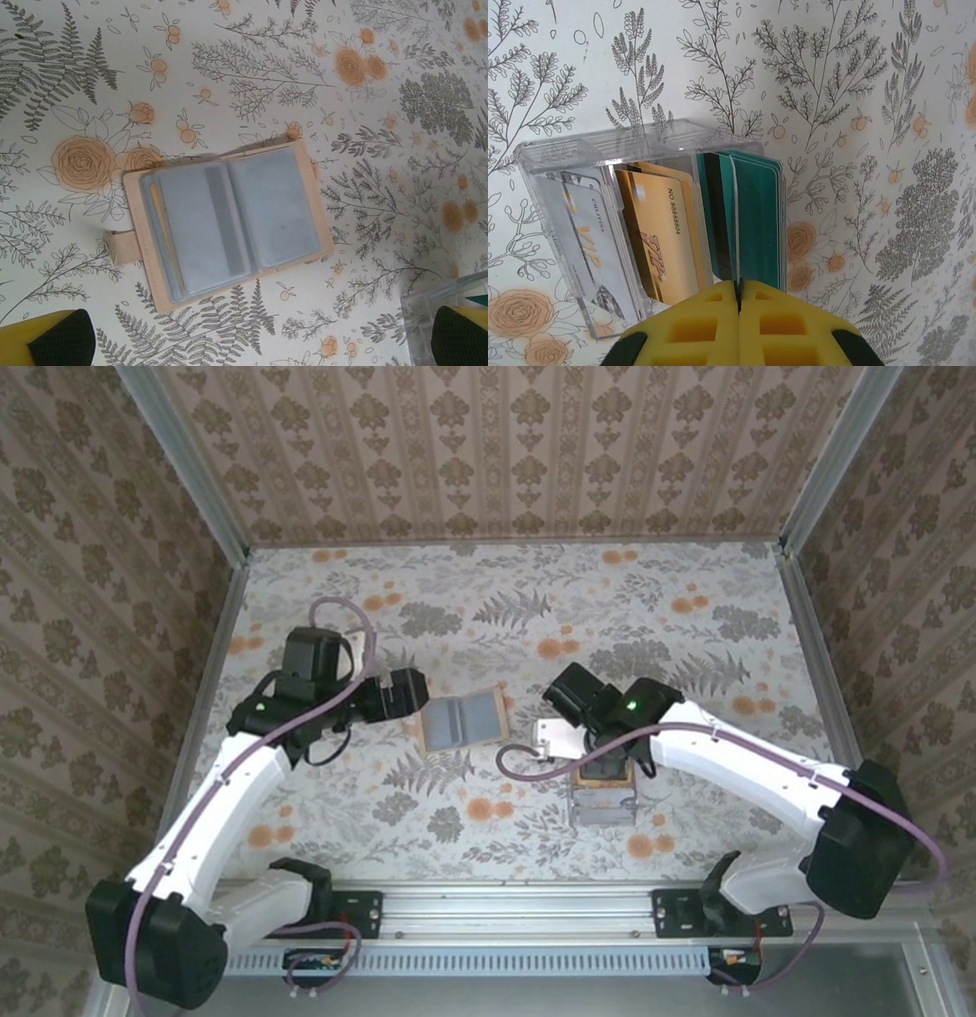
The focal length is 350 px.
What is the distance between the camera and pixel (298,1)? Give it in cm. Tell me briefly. It's about 37.2 cm away.
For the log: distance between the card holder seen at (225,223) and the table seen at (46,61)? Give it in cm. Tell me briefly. approx 17.2 cm
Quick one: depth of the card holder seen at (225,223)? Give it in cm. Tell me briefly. Approximately 27.4 cm.
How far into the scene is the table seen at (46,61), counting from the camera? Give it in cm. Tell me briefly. About 25.1 cm.
